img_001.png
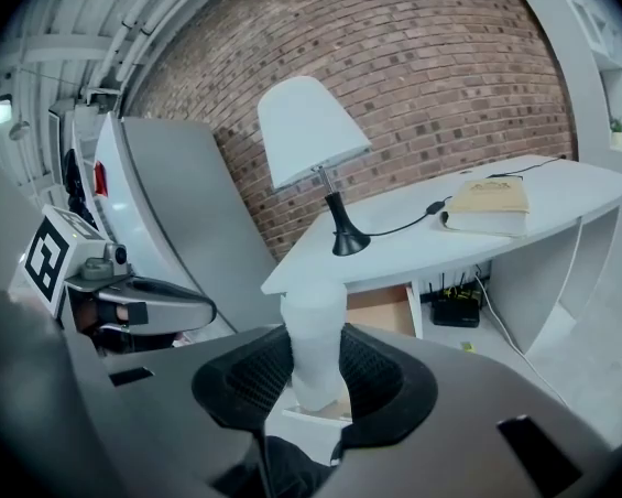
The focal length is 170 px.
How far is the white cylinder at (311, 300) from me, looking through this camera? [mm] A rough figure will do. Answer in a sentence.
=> From the look of it, the white cylinder at (311, 300) is 95 millimeters from the camera.
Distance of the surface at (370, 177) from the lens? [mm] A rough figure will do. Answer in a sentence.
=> The surface at (370, 177) appears at a camera distance of 726 millimeters.
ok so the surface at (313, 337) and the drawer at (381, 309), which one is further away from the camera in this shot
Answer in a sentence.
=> Of the pair the surface at (313, 337) and the drawer at (381, 309), the one farther out is the drawer at (381, 309).
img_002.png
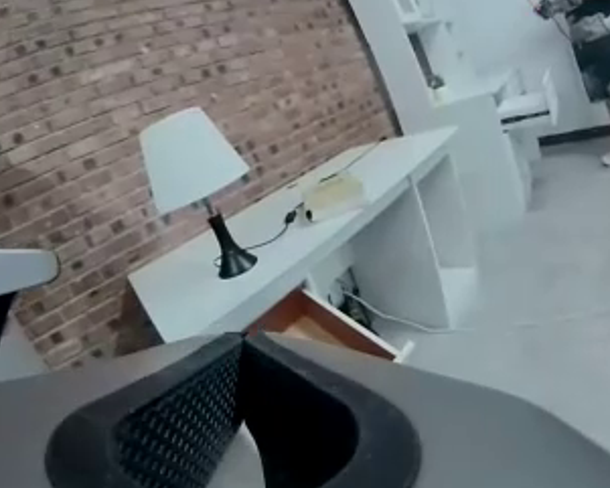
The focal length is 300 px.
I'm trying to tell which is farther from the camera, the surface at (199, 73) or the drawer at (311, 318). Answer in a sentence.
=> Of the surface at (199, 73) and the drawer at (311, 318), the camera is farther from the surface at (199, 73).
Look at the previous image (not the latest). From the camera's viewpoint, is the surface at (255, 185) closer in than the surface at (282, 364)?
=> No
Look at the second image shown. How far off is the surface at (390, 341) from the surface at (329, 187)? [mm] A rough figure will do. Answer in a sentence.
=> Between the surface at (329, 187) and the surface at (390, 341), the distance is 792 millimeters.
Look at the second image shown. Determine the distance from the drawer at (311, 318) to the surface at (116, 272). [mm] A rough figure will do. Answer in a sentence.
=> Measured in 3D, the distance from the drawer at (311, 318) to the surface at (116, 272) is 661 millimeters.
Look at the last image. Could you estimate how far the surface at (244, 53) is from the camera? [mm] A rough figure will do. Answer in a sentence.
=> Along the camera's viewing axis, the surface at (244, 53) is 1164 millimeters out.
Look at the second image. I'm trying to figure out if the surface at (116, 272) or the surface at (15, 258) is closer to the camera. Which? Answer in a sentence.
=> The nearer to the camera, of the surface at (116, 272) and the surface at (15, 258), is the surface at (15, 258).
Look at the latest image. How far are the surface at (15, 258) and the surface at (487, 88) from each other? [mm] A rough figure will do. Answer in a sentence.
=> A string stretched from the surface at (15, 258) to the surface at (487, 88) would measure 2030 millimeters.
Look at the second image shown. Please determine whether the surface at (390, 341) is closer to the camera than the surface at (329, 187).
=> No
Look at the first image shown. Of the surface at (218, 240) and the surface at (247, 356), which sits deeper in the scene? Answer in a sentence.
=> Of the pair the surface at (218, 240) and the surface at (247, 356), the one farther out is the surface at (218, 240).
